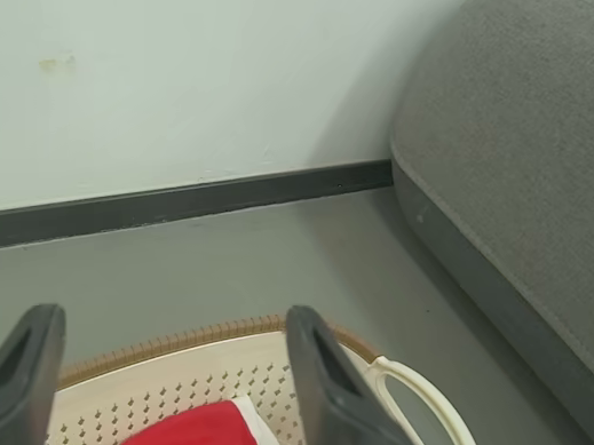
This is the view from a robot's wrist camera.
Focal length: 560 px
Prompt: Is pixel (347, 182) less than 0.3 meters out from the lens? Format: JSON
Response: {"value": false}

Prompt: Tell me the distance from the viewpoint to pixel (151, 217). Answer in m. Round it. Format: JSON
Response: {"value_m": 0.64}

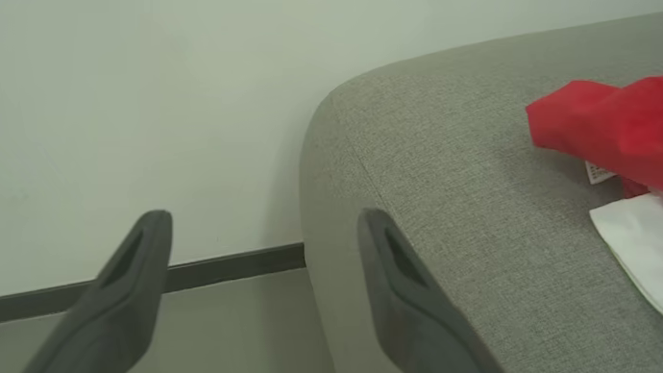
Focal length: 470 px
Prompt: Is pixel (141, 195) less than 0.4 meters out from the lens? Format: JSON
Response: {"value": false}

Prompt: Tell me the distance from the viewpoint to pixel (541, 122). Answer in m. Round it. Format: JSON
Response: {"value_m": 0.26}

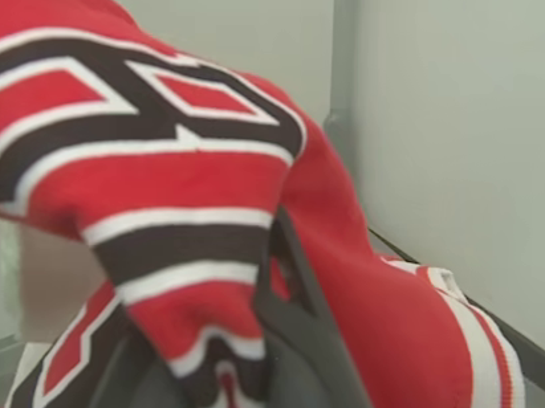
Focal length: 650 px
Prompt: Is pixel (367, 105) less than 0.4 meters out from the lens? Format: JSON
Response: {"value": false}

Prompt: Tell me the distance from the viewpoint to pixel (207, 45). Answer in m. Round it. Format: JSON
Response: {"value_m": 0.70}

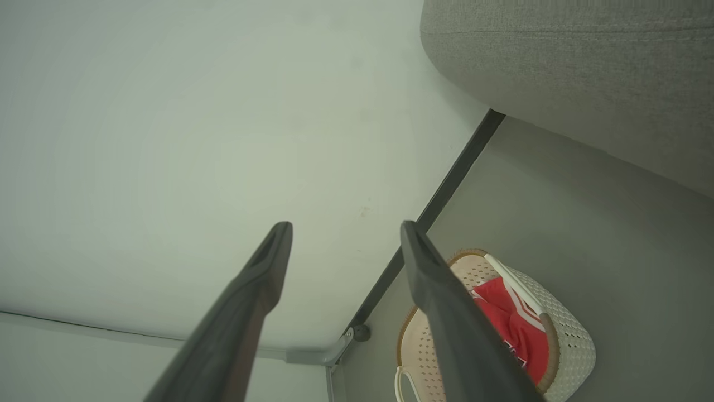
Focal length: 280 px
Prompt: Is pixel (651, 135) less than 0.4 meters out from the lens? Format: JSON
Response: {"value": true}

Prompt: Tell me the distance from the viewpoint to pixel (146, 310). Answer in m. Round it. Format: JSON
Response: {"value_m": 0.77}

